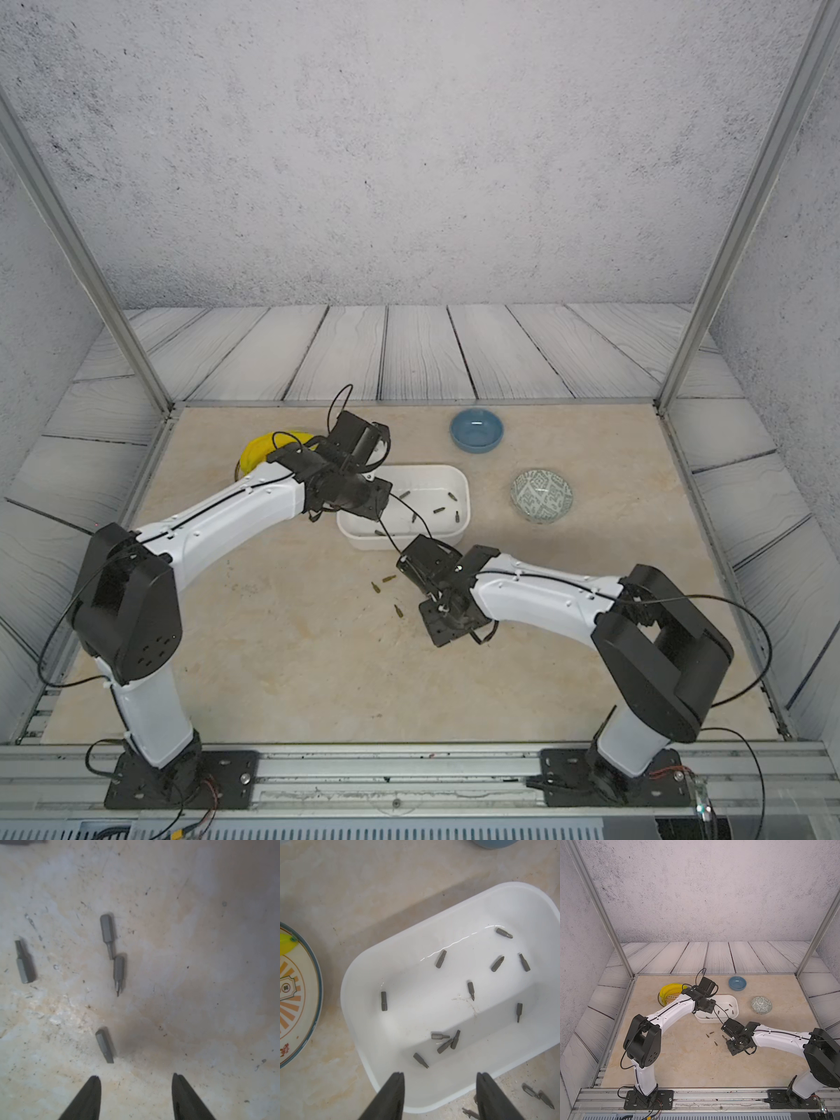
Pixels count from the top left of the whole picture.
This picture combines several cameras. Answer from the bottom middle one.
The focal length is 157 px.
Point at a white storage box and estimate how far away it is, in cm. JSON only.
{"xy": [557, 961], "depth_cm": 17.0}
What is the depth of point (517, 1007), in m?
0.211
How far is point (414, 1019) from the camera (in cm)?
21.2
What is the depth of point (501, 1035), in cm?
20.8
